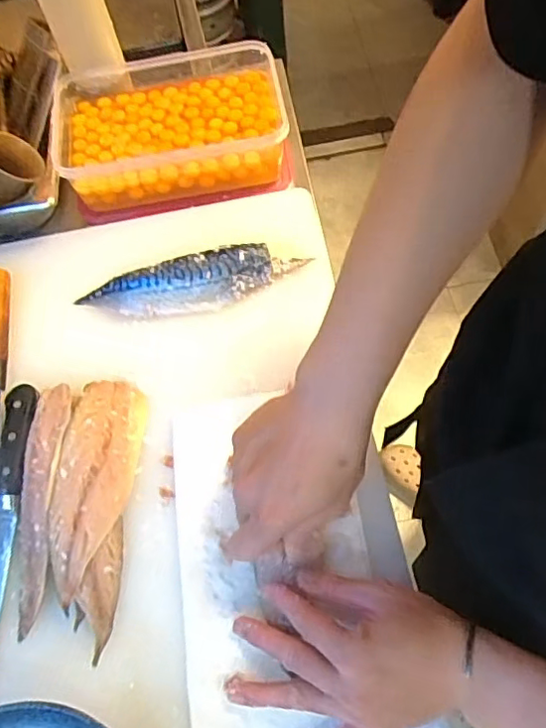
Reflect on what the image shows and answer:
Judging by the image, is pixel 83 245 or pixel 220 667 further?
pixel 83 245

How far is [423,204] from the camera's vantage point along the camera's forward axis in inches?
14.67

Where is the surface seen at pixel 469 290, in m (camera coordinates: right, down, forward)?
(0.125, -0.047, 0.367)

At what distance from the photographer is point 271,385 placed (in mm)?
534

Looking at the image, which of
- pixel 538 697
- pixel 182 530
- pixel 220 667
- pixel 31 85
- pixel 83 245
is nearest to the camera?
pixel 538 697

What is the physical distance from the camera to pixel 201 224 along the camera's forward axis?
0.63 metres

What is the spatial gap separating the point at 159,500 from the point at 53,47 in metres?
0.54

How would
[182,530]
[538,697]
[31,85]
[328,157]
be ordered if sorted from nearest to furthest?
1. [538,697]
2. [182,530]
3. [31,85]
4. [328,157]

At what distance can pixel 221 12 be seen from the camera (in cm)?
170.4

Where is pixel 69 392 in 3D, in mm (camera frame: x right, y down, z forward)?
(-185, 26, 526)

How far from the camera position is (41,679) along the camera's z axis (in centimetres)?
43.9

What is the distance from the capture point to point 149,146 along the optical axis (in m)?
0.65

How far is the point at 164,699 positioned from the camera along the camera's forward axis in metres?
0.43

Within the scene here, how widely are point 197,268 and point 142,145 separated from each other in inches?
7.48

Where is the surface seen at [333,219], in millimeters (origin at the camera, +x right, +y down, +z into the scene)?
(176, -423, 1690)

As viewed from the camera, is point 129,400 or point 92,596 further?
point 129,400

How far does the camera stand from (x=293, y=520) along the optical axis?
0.40 metres

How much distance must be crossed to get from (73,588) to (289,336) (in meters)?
0.28

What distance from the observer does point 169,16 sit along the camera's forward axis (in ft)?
3.09

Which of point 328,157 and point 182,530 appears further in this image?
point 328,157

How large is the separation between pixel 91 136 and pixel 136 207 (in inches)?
3.79

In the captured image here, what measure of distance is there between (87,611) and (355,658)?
0.688 feet

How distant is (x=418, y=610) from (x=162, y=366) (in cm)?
30.5
